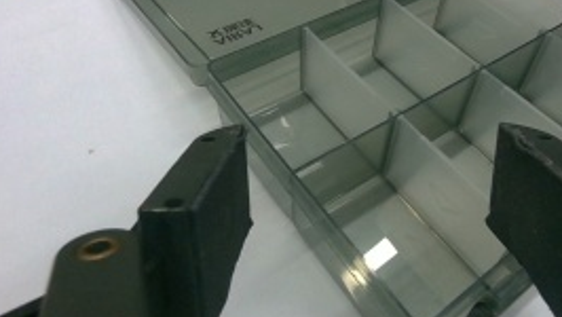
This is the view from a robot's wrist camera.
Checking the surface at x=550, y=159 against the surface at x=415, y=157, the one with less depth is the surface at x=550, y=159.
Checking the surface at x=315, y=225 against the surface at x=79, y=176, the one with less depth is the surface at x=315, y=225.
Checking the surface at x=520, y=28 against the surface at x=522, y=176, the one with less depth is the surface at x=522, y=176.
